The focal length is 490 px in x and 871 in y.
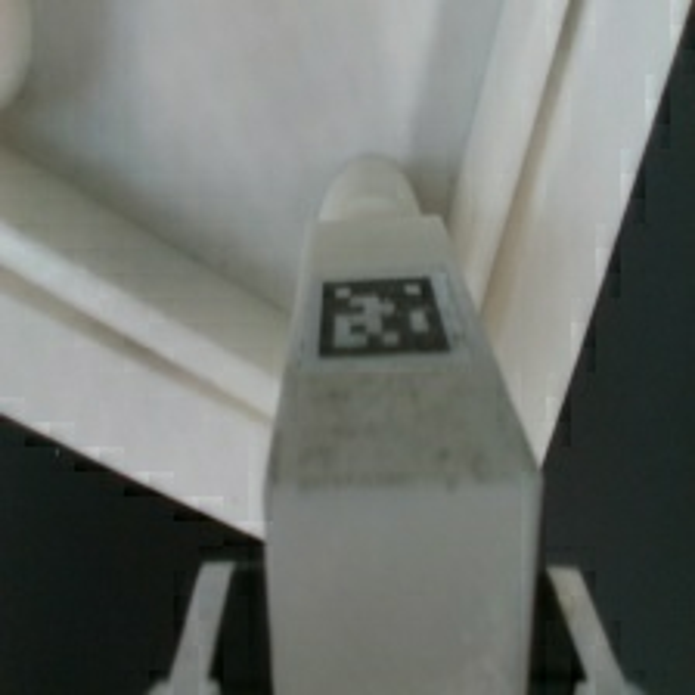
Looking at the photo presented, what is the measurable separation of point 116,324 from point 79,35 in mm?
47

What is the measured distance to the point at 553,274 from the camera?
121mm

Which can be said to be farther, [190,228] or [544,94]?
[190,228]

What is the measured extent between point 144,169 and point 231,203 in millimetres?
25

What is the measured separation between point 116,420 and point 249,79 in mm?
63

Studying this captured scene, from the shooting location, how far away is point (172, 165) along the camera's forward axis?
0.461 feet

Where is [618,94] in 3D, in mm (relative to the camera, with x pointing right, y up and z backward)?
(60, 32, -111)

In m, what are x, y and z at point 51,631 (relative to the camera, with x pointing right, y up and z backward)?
(-0.111, -0.060, -0.180)

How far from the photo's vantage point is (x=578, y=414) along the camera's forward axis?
161mm

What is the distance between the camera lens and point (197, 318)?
0.426ft

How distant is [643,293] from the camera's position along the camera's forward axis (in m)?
0.152

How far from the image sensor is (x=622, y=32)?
108mm

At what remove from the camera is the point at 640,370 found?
158mm

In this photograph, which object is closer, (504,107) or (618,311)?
(504,107)

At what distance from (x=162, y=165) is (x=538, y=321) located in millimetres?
106

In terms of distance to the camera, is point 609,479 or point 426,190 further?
point 609,479

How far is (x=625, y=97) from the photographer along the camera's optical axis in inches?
4.38
